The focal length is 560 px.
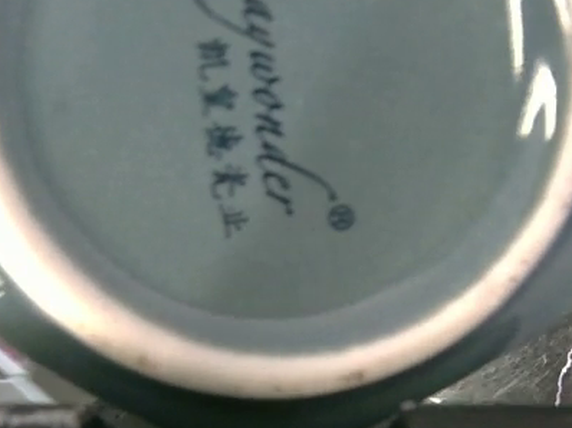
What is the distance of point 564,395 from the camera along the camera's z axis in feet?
0.924

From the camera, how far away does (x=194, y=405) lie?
62mm

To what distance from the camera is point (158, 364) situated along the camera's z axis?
0.190 ft

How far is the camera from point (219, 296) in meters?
0.062
